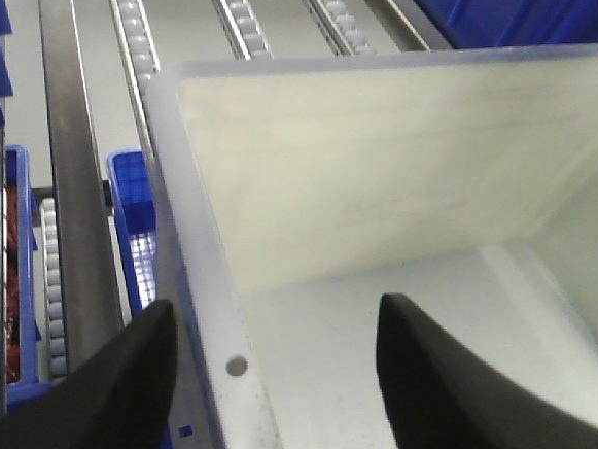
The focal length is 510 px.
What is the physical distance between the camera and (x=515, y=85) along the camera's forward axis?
13.15 inches

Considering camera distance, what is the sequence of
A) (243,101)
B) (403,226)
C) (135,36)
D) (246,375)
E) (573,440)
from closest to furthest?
(573,440)
(246,375)
(243,101)
(403,226)
(135,36)

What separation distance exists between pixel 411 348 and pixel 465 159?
30.1 centimetres

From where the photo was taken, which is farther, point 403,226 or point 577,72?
point 403,226

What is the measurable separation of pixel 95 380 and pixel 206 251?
0.360ft

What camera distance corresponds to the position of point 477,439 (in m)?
0.072

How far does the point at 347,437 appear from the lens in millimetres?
356

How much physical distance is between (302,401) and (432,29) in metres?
0.592

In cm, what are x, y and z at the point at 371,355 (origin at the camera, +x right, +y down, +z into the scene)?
(5.4, 10.0, 39.6)

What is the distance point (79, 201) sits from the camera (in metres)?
0.428

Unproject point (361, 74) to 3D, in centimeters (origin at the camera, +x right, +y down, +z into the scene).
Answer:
(3.4, -8.3, 28.1)

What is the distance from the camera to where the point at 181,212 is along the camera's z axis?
0.199 metres

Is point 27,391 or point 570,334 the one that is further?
point 27,391

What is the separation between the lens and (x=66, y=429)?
0.068m

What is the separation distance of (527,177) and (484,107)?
11.5 cm

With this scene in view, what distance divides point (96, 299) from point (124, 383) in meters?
0.316

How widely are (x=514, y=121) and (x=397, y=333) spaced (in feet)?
0.979

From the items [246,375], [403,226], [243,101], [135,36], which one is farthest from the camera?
[135,36]

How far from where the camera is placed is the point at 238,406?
0.159m

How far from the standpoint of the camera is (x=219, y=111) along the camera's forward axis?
0.264m

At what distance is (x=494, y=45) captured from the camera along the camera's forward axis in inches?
26.69

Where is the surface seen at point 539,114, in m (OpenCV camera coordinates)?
(0.168, -0.077, 0.364)
